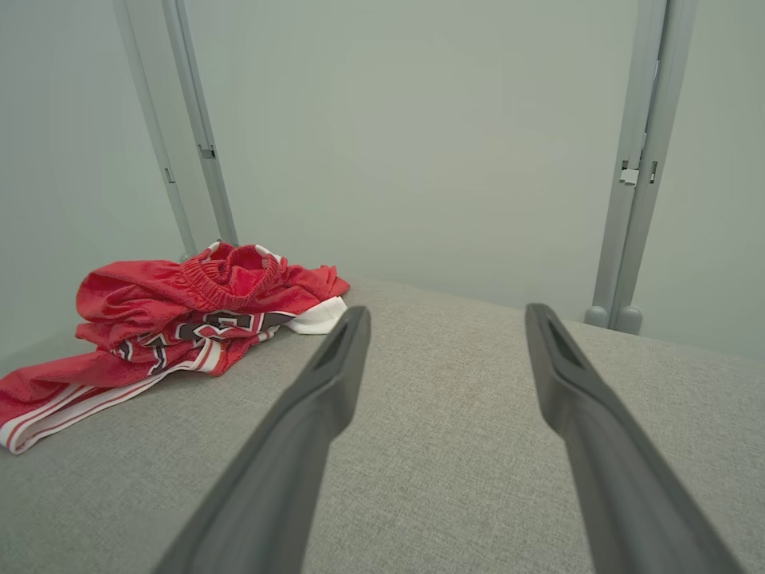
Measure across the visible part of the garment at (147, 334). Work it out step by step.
True span: about 10.8 cm
Edge pixels: (119, 262), (164, 377)
Span in the image = sqrt((164 - 119)^2 + (377 - 262)^2) = 123 px
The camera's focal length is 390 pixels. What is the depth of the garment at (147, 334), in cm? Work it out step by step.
Distance from the camera = focal length * true span / span in the image = 390 * 10.8 / 123 = 34.2 cm
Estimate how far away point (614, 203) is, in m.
0.638
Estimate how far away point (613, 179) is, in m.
0.624
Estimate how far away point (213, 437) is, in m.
0.287
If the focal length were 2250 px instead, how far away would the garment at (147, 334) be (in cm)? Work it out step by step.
Distance from the camera = focal length * true span / span in the image = 2250 * 10.8 / 123 = 197.6 cm
